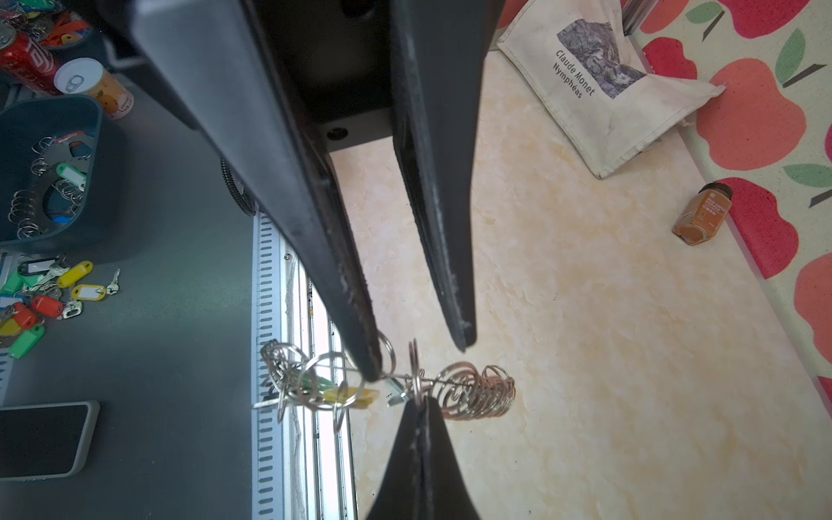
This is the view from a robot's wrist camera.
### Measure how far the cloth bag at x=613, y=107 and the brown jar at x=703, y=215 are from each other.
Going straight from the cloth bag at x=613, y=107 to the brown jar at x=703, y=215 covers 8.9 inches.

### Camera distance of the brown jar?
From the viewpoint of this photo, the brown jar is 19.1 inches away.

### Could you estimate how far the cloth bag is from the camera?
The cloth bag appears at a camera distance of 20.2 inches.

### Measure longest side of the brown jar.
Based on the photo, the length of the brown jar is estimated at 4.5 inches.

